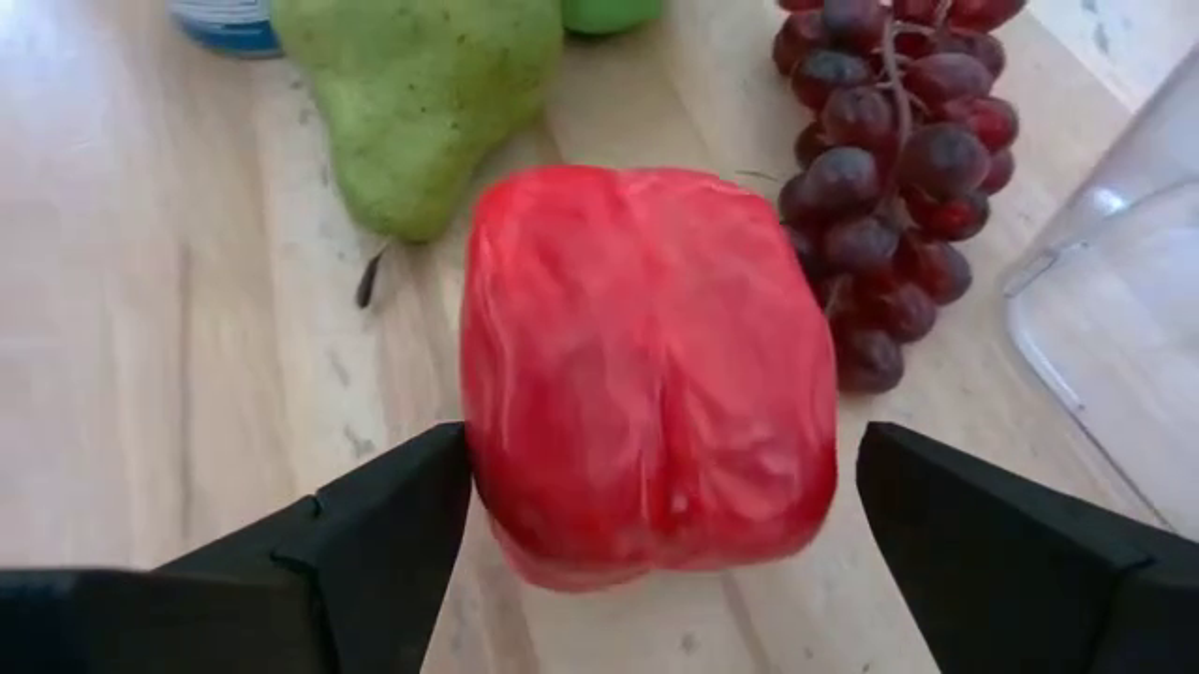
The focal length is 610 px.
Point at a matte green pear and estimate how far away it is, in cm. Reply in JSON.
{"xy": [422, 94], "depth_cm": 15.4}
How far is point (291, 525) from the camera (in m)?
0.067
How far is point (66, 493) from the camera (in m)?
0.149
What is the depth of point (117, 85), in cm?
21.2
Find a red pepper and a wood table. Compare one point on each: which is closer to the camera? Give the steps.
Red pepper: at (645, 366), depth ~ 9.5 cm
Wood table: at (169, 375), depth ~ 16.3 cm
Depths: 9.5 < 16.3
Closer to the camera: red pepper
